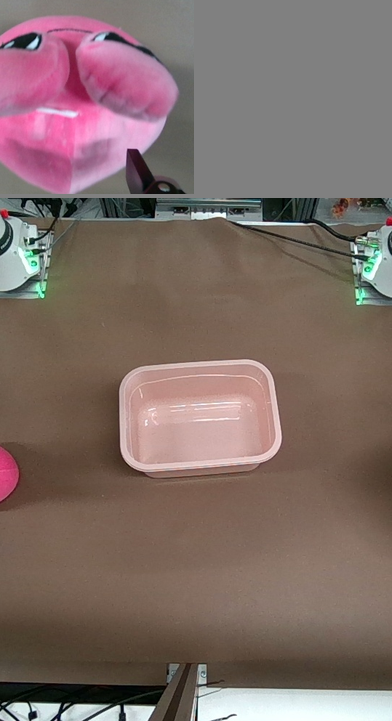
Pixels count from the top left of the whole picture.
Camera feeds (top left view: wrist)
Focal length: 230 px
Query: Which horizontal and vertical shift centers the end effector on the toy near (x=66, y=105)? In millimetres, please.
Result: right by 4; up by 40
